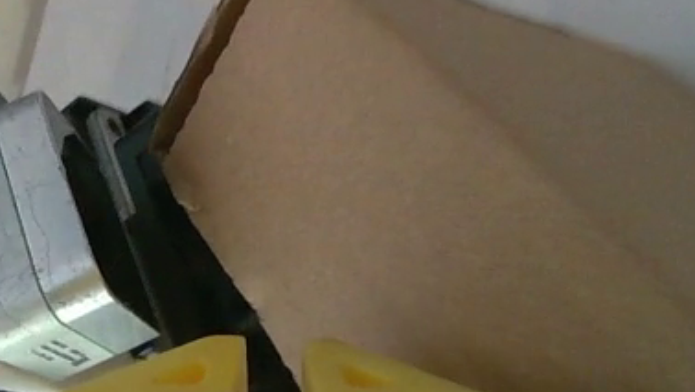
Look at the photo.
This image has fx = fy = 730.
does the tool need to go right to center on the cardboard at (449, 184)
yep

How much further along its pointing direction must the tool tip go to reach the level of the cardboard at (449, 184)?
1.9 cm forward.

